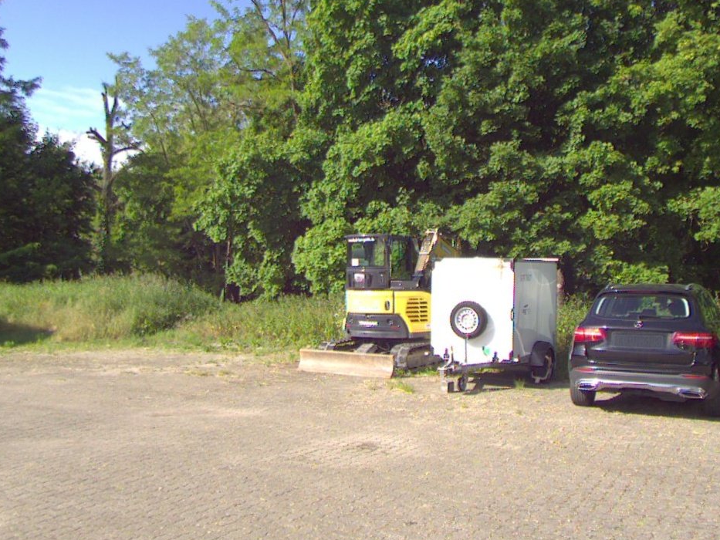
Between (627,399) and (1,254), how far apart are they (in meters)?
29.8

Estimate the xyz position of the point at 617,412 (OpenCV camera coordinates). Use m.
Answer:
(3.10, 1.66, 9.39)

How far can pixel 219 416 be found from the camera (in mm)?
8872

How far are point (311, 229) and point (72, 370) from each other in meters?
14.0

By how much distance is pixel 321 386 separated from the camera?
11144mm

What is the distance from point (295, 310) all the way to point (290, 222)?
11268mm

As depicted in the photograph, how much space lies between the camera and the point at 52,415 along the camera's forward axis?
8602 millimetres

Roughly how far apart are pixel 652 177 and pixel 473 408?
15.9 m

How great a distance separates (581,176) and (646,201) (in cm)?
196

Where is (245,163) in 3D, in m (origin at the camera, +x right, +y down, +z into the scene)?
(-4.35, -3.84, 28.60)

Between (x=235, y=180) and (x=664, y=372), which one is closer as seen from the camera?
(x=664, y=372)

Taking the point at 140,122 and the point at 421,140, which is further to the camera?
the point at 140,122

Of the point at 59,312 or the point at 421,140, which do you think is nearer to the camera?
the point at 59,312

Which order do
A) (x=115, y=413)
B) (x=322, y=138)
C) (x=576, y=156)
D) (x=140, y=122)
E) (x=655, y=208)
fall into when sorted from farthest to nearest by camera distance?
(x=140, y=122), (x=322, y=138), (x=655, y=208), (x=576, y=156), (x=115, y=413)

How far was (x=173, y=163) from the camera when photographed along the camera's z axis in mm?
33322

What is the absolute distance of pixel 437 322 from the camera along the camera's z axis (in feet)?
41.3

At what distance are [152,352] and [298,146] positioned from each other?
13862mm

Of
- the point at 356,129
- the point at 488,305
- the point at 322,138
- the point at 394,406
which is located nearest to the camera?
the point at 394,406

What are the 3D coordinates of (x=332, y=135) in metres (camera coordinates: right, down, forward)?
(-1.00, -4.40, 26.02)

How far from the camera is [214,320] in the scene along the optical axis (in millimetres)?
19978

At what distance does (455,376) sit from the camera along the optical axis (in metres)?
11.9

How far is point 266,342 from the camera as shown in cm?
1753

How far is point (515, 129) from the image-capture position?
2546 cm
